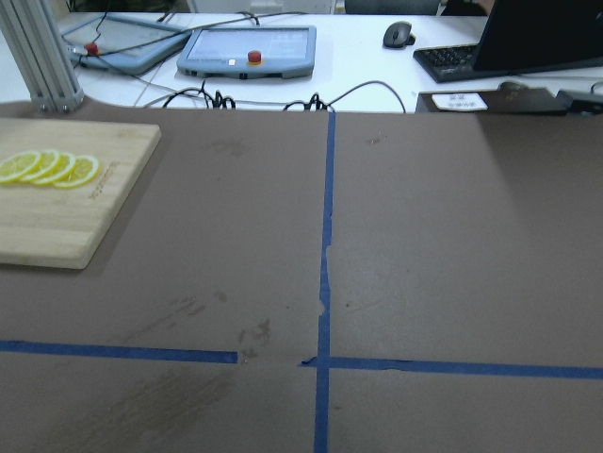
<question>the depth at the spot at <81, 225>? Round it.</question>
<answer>45 cm or so.</answer>
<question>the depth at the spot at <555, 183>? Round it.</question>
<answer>52 cm or so.</answer>
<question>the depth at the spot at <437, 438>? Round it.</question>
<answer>32 cm or so.</answer>
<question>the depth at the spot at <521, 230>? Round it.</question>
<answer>47 cm or so.</answer>
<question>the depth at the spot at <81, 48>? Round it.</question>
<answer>98 cm or so.</answer>
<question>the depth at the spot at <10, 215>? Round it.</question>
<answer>46 cm or so.</answer>
